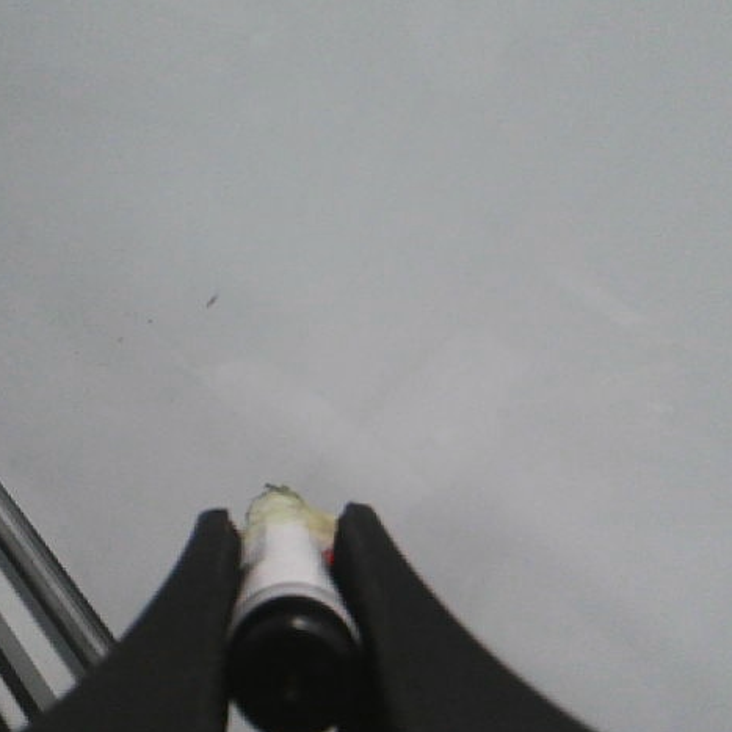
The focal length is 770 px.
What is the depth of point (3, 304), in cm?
35.7
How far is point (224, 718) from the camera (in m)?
0.08
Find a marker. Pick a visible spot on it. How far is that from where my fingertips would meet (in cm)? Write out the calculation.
Where the fingertips would meet: at (294, 566), depth ≈ 11.7 cm
Marker: at (292, 634), depth ≈ 8.0 cm
Ahead = object depth - fingertip depth = 8.0 - 11.7 = -3.7 cm
Right of the fingertips ≈ 0.0 cm
Down from the fingertips ≈ -0.3 cm
Distance = √(ahead² + right² + down²) = √((-3.7)² + 0.0² + (-0.3)²) = 3.7 cm
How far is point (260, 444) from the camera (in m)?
0.27
